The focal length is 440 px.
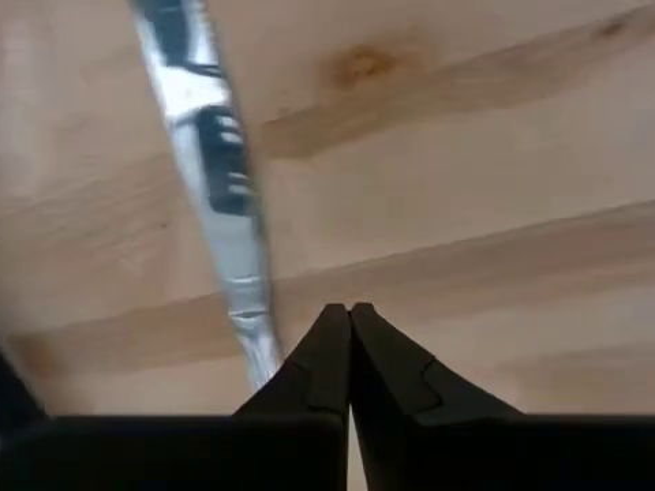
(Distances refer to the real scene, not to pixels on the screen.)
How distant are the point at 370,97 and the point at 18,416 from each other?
0.183 meters

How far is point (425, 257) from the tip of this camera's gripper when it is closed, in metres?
0.038

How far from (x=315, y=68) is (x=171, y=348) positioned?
10.7 cm

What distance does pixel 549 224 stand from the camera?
0.125 metres

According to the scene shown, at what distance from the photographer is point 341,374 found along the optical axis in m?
0.071

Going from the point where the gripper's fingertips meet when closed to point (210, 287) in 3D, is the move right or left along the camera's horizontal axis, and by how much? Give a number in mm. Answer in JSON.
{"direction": "left", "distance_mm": 42}

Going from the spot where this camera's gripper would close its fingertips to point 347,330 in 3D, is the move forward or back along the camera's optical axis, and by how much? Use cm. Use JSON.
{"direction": "back", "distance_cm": 2.1}

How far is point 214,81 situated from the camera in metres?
0.115

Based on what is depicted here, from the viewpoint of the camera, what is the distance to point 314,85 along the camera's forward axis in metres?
0.114

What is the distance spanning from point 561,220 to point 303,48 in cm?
8.3

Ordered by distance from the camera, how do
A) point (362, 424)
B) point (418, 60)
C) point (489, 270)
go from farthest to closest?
point (489, 270) → point (418, 60) → point (362, 424)

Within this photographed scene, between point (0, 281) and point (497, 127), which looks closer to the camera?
point (497, 127)

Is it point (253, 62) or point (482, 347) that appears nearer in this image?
point (253, 62)

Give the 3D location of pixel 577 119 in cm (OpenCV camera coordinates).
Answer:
(6.2, -3.1, 11.3)

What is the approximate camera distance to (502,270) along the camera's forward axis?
0.435 ft

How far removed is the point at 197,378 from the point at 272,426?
0.455ft

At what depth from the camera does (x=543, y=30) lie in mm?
105

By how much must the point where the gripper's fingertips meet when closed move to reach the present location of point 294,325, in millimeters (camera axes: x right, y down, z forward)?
(-15, 6, 37)

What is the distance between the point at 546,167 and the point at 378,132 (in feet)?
0.146

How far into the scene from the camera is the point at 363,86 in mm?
113

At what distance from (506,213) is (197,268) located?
94 millimetres

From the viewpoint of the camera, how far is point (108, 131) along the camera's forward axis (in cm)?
12.3

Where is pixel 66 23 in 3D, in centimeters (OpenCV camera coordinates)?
(-6.8, -5.8, 11.1)

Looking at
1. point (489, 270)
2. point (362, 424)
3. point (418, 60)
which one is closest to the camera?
point (362, 424)

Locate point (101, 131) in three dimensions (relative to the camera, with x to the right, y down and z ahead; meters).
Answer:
(-0.065, -0.033, 0.123)

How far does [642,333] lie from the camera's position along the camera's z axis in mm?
138

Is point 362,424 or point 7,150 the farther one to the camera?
point 7,150
